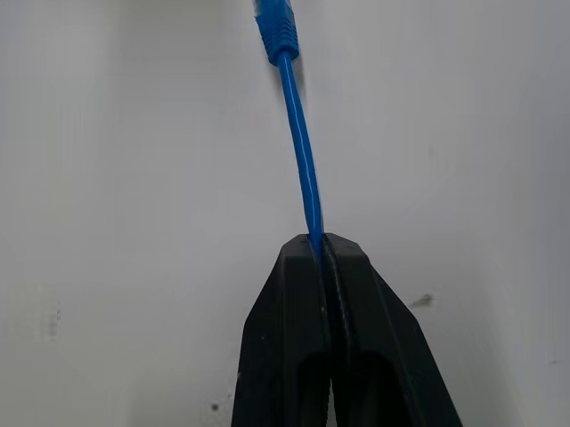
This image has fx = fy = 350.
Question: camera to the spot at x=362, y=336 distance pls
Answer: 0.060 metres.

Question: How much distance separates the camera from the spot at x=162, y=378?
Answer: 0.099 metres.

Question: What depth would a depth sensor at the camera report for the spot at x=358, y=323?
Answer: 0.062 metres.

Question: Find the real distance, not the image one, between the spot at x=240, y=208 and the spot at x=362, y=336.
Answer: 0.062 metres.

